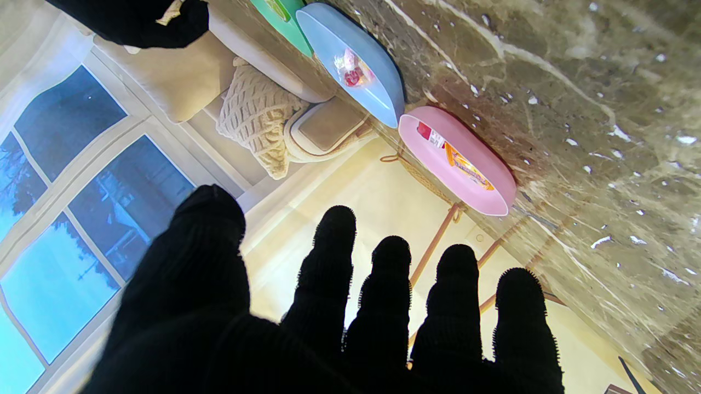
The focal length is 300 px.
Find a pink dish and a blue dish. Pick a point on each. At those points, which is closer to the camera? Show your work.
Pink dish: at (490, 201), depth ≈ 30.4 cm
Blue dish: at (332, 33), depth ≈ 24.9 cm
Compare the depths: 24.9 < 30.4
Answer: blue dish
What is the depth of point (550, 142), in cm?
17.5
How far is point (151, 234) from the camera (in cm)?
54.9
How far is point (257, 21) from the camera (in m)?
0.532
